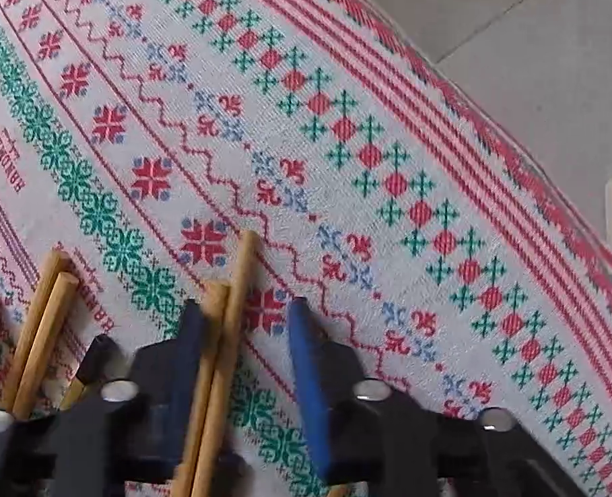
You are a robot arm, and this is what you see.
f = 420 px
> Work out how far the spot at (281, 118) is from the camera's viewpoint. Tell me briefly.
Depth: 12.4 centimeters.
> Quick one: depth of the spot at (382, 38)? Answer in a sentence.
It's about 12.3 centimeters away.
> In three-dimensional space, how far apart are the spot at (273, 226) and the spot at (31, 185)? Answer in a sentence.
My estimate is 10.3 centimeters.
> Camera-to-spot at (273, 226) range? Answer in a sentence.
The camera is 12.6 centimeters from the spot at (273, 226).
